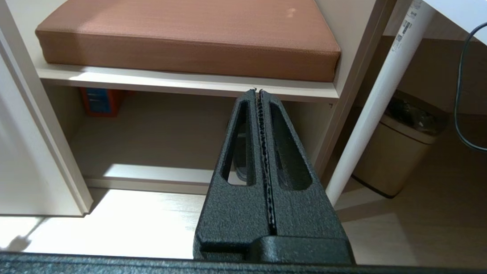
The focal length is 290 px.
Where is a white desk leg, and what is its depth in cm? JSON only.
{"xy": [421, 11], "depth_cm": 43.8}
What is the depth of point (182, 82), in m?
0.658
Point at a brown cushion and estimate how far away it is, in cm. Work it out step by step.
Location: (143, 21)
Endpoints: (49, 15), (332, 34)
Size in the image = sqrt((332 - 49)^2 + (34 - 15)^2) = 284 px
Actual size ≈ 65.8 cm
Depth = focal length * actual size / size in the image = 290 * 65.8 / 284 = 67.2 cm
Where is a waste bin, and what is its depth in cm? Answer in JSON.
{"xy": [413, 123], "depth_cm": 78.4}
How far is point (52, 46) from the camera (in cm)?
64.8
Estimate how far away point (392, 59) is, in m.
0.501
